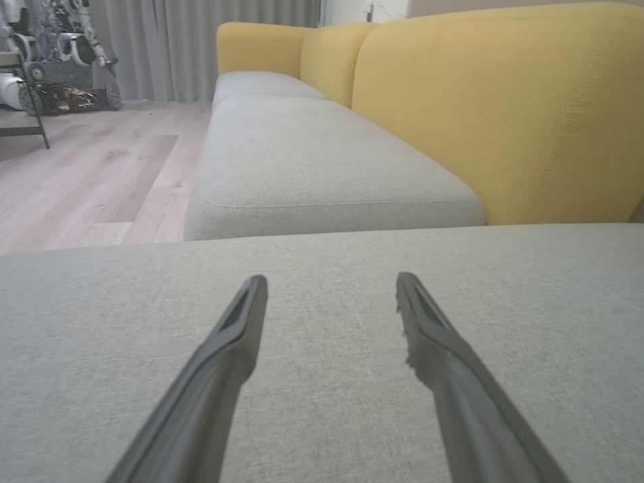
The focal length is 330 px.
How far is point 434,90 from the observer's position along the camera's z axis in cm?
87.1

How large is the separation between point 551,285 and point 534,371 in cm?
12.4

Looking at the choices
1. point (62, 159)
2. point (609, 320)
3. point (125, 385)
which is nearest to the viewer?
point (125, 385)

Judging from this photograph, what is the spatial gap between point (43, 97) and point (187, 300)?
3.133 metres

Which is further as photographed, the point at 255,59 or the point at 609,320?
the point at 255,59

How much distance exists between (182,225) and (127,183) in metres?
0.498

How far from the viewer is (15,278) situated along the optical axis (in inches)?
11.43

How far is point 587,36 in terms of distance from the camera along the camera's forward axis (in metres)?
0.506

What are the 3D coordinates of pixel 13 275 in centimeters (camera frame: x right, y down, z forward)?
(-28.5, 3.1, 29.7)

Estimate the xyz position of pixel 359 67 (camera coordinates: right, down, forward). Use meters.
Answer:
(0.160, -0.732, 1.396)

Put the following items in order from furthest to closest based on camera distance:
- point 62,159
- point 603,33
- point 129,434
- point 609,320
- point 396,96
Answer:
point 62,159, point 396,96, point 603,33, point 609,320, point 129,434

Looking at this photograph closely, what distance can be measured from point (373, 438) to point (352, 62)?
162.3 cm

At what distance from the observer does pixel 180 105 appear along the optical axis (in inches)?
123.18

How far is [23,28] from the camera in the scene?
2519mm

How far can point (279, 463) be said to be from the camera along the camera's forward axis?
15.8 centimetres

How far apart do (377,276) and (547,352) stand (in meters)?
0.142

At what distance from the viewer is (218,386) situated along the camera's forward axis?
0.223 ft

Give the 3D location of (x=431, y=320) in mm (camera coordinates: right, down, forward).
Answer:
(28, 20, 82)

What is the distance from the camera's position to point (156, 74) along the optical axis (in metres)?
3.175

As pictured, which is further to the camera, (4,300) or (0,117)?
(0,117)

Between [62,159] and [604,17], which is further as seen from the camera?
[62,159]

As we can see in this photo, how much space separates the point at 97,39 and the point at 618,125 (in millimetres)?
3422

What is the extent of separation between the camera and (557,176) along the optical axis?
0.577 m
